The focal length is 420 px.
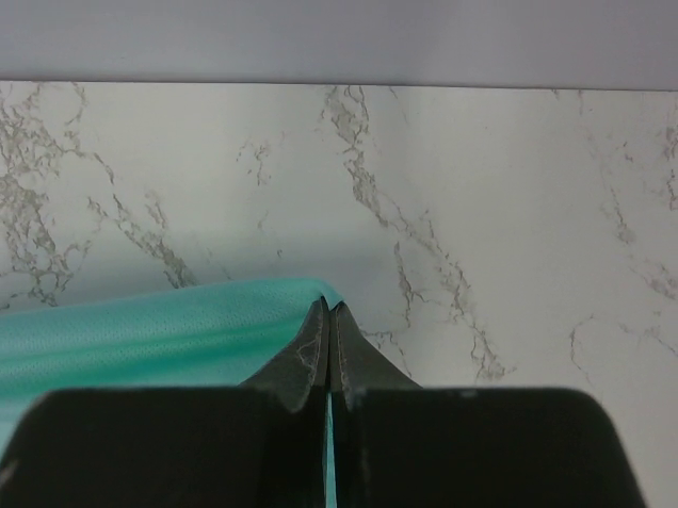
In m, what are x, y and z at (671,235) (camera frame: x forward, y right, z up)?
(0.186, 0.149, 0.008)

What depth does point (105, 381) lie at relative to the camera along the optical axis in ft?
0.578

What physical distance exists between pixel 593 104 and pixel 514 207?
0.197 feet

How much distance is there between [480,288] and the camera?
7.34 inches

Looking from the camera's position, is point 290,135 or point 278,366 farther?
point 290,135

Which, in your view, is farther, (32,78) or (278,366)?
(32,78)

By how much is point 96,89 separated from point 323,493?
8.07 inches

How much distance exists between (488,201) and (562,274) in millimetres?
46

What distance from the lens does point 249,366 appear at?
18.1 cm

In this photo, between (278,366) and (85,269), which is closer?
(278,366)

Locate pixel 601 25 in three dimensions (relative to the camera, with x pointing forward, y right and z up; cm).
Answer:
(16.9, 10.7, 9.3)

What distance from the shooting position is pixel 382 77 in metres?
0.191

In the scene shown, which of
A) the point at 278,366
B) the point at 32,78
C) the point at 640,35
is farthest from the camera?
the point at 32,78

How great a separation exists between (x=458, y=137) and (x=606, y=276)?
9.1 centimetres

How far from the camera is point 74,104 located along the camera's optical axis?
0.640ft

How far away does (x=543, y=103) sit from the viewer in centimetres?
19.0

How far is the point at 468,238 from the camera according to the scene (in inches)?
7.39

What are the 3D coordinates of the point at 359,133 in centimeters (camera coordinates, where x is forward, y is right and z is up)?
(19.1, 1.0, 5.5)

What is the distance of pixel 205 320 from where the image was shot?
173 mm

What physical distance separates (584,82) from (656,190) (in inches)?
2.30

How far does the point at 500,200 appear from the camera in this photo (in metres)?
0.188

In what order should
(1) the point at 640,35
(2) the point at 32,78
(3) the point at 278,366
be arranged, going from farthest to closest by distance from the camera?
(2) the point at 32,78
(1) the point at 640,35
(3) the point at 278,366

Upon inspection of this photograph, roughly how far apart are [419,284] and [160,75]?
155 millimetres
